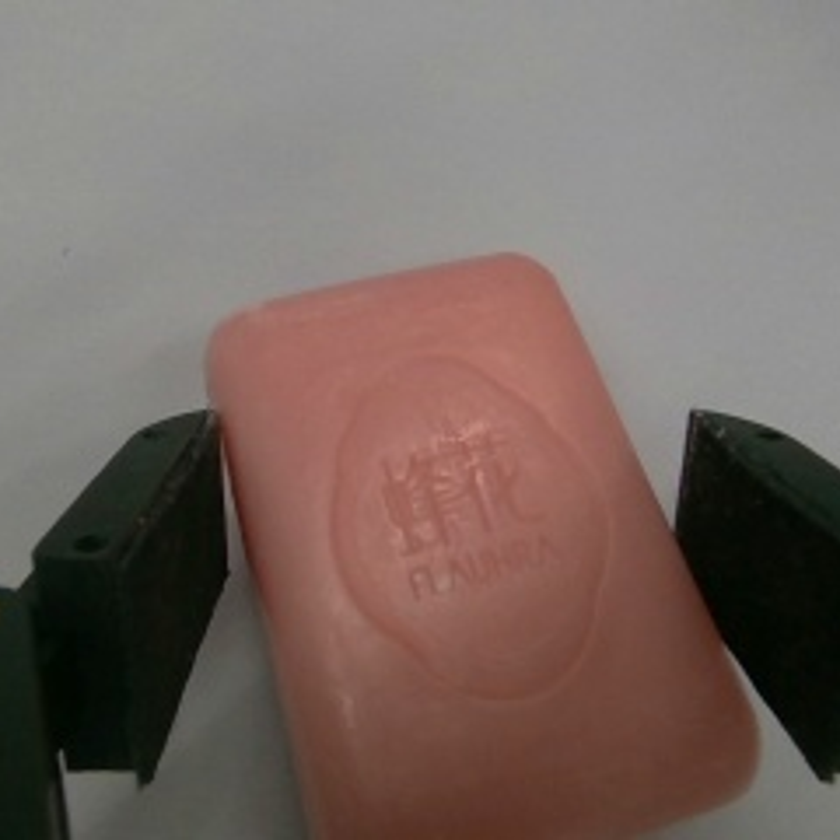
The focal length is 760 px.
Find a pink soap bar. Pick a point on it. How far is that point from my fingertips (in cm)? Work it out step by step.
Where the fingertips would meet: pixel (436, 470), depth ≈ 11.4 cm
Pink soap bar: pixel (516, 708), depth ≈ 8.6 cm
Forward = object depth - fingertip depth = 8.6 - 11.4 = -2.8 cm
Right of the fingertips ≈ 0.7 cm
Down from the fingertips ≈ 2.5 cm
Straight-line distance = sqrt(forward^2 + right^2 + down^2) = sqrt((-2.8)^2 + 0.7^2 + 2.5^2) = 3.8 cm
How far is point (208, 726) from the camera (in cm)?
10.8
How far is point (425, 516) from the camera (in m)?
0.093
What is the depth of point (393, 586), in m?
0.090
